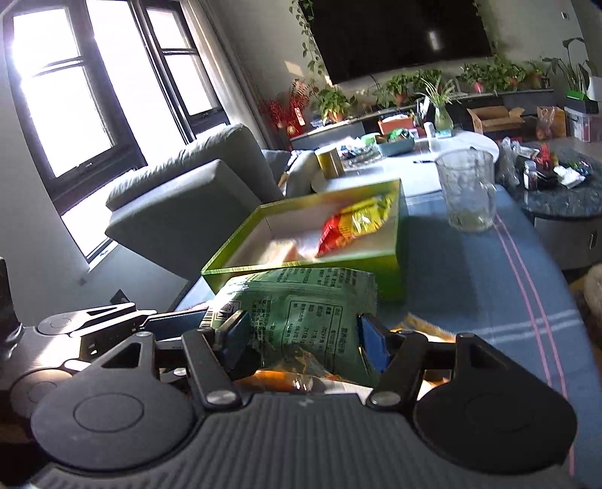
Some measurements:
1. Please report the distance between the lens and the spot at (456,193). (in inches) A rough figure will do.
12 in
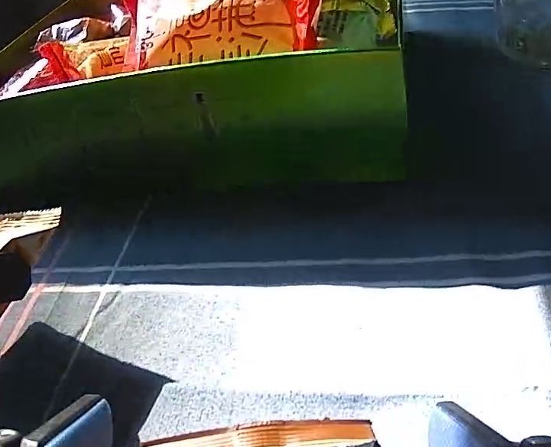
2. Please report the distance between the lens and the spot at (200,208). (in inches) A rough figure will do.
10 in
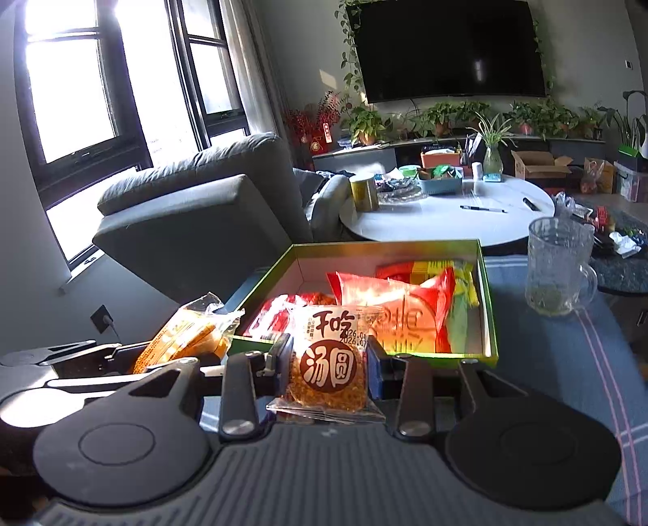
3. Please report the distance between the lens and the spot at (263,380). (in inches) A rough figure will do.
4 in
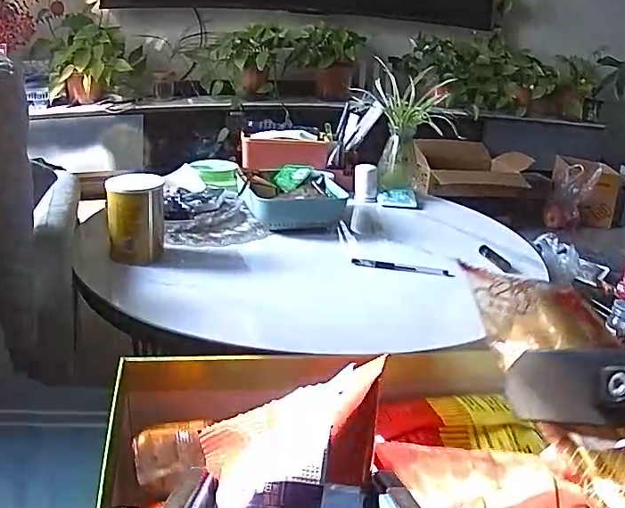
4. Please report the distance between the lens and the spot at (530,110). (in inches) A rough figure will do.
99 in
